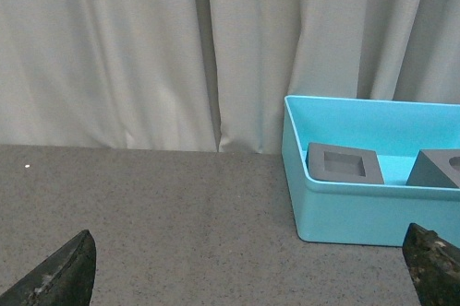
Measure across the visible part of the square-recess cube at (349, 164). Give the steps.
True size: about 9.2 cm
Edge pixels: (306, 160), (380, 168)
Apparent size = sqrt((380 - 306)^2 + (168 - 160)^2) = 74 px
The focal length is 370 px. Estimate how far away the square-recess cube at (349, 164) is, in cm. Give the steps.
Distance from the camera = focal length * true size / apparent size = 370 * 9.2 / 74 = 46.0 cm
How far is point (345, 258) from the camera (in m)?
0.447
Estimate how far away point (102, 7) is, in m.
0.515
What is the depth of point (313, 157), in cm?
48.2
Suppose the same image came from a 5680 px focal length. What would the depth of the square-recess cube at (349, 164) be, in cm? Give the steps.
Distance from the camera = focal length * true size / apparent size = 5680 * 9.2 / 74 = 706.2 cm
